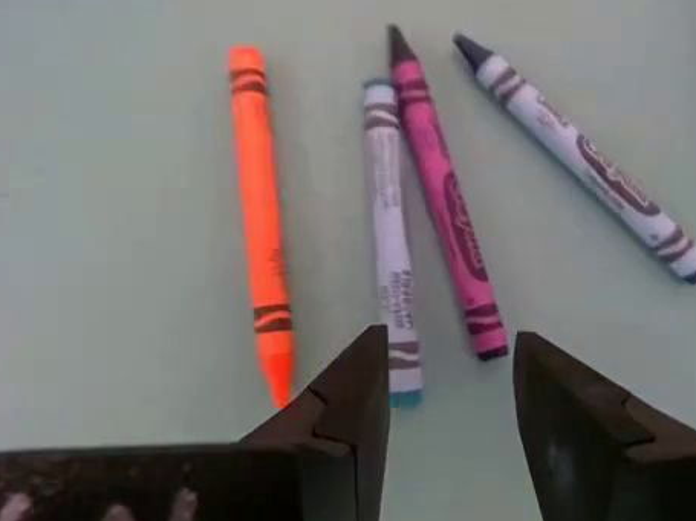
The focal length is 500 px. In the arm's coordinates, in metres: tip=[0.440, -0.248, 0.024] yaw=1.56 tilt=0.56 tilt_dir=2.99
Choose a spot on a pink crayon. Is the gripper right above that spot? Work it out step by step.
Pink crayon: at (419, 116)
Where the gripper would land: (443, 356)
Gap right in the picture ≈ -0.007 m
Gap up in the picture ≈ 0.061 m
Picture right, in the arm's axes = (cos(yaw), sin(yaw)) = (cos(1.56), sin(1.56)) = (0.011, 1.000)
Picture up, in the arm's axes = (-sin(yaw), cos(yaw)) = (-1.000, 0.011)
Move = gap right × picture right + gap up × picture up = -0.007 × (0.011, 1.000) + 0.061 × (-1.000, 0.011) = (-0.061, -0.006) m
Goal = tip + move = (0.440, -0.248) + (-0.061, -0.006) = (0.379, -0.254) m
Length of the move = √((-0.061)² + (-0.006)²) = 0.061 m
Lined up (within 0.02 m)? 0.061 ≥ 0.02, so no
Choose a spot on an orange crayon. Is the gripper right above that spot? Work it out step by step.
Orange crayon: at (245, 63)
Where the gripper would land: (443, 356)
Gap right in the picture ≈ -0.052 m
Gap up in the picture ≈ 0.074 m
Picture right, in the arm's axes = (cos(yaw), sin(yaw)) = (cos(1.56), sin(1.56)) = (0.011, 1.000)
Picture up, in the arm's axes = (-sin(yaw), cos(yaw)) = (-1.000, 0.011)
Move = gap right × picture right + gap up × picture up = -0.052 × (0.011, 1.000) + 0.074 × (-1.000, 0.011) = (-0.075, -0.051) m
Goal = tip + move = (0.440, -0.248) + (-0.075, -0.051) = (0.365, -0.299) m
Length of the move = √((-0.075)² + (-0.051)²) = 0.091 m
Lined up (within 0.02 m)? 0.091 ≥ 0.02, so no
